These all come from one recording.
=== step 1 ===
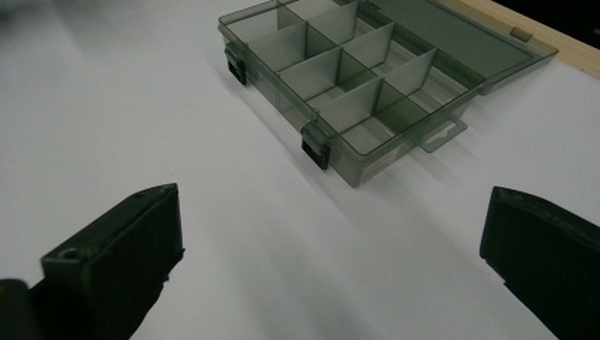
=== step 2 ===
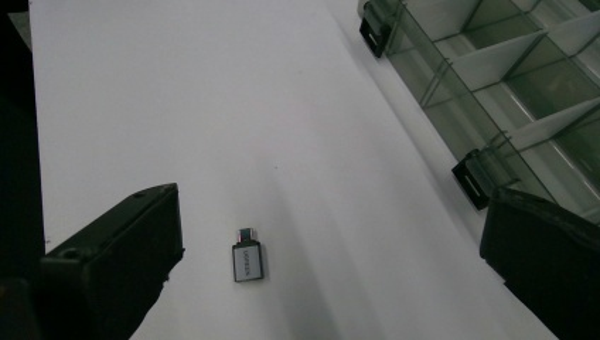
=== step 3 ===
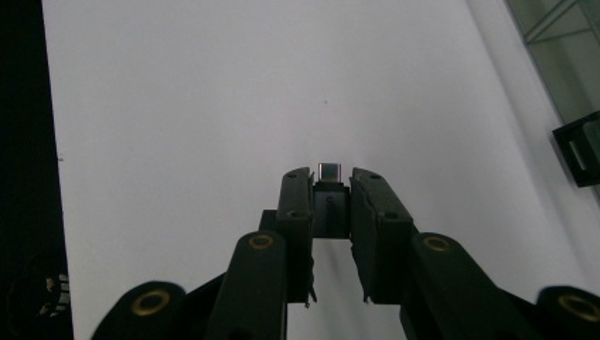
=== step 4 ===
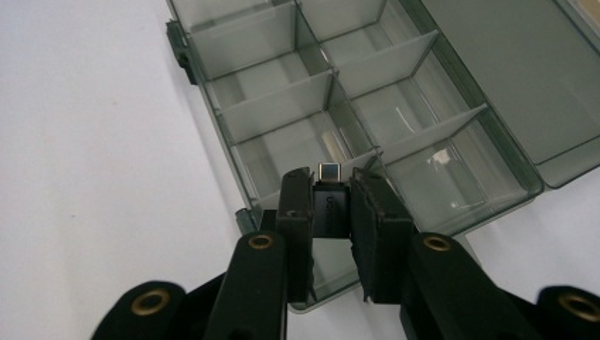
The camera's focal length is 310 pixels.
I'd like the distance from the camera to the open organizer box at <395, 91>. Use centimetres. 20.1 centimetres.
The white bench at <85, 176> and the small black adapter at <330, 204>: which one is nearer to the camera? The small black adapter.
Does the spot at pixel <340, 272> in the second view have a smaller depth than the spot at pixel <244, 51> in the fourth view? Yes.
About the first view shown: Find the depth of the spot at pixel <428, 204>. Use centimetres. 21.7 centimetres.
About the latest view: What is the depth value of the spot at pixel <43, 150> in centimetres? 18.8 centimetres.
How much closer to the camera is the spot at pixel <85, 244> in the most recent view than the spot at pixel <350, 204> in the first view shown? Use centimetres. 4.5 centimetres.
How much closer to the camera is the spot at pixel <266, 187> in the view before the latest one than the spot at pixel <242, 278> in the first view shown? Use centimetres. 4.9 centimetres.
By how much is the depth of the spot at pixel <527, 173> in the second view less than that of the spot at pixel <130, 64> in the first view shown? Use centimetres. 17.6 centimetres.
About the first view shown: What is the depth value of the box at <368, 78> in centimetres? 24.4 centimetres.
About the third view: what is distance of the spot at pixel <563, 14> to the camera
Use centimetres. 12.9 centimetres.
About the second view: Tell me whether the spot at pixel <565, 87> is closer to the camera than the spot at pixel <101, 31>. Yes.
